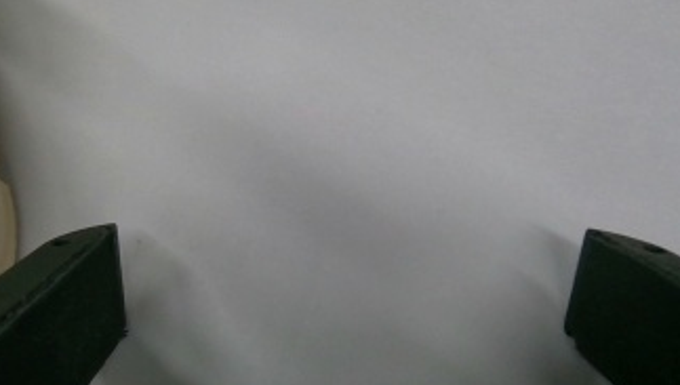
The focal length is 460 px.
(1) depth from camera for the surface at (72, 68)
I need it in inches. Format: JSON
Solution: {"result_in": 5.7}
(2) Give me the depth of the surface at (150, 24). I need it in inches. Format: JSON
Solution: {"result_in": 5.9}
(3) Guess how far the surface at (464, 383) is from the lens. I need it in inches. Format: JSON
Solution: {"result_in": 4.8}
(4) Depth reading at the surface at (268, 381)? I need it in inches. Format: JSON
Solution: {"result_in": 4.7}
(5) How far is the surface at (382, 213) from where the picture was taken? I need it in inches. Format: JSON
Solution: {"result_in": 5.2}
(6) Estimate, in the real 3D scene, the distance from the surface at (268, 381) to the surface at (192, 177). I need it in inches. Format: JSON
Solution: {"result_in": 2.5}
(7) How far from the surface at (382, 213) is the surface at (150, 24)? I need it in inches. Format: JSON
Solution: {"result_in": 4.0}
(8) The surface at (146, 80) is how far from the camera? I need it in inches. Format: JSON
Solution: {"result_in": 5.7}
